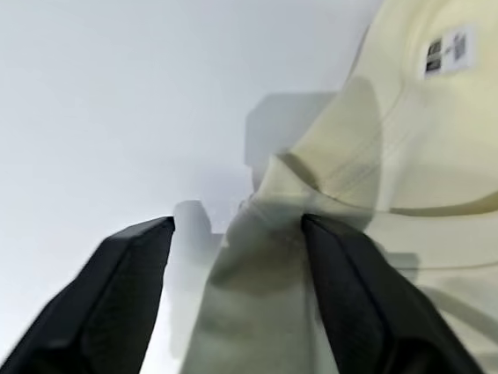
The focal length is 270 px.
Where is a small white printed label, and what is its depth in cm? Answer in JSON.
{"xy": [450, 53], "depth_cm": 9.5}
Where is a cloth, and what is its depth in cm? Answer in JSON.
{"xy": [425, 163], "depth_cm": 9.3}
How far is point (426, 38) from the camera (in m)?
0.096
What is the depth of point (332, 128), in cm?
9.9
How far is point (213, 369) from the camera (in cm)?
9.0
